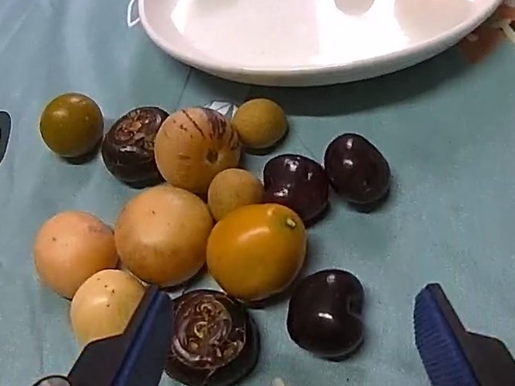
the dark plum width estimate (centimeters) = 3
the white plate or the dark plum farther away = white plate
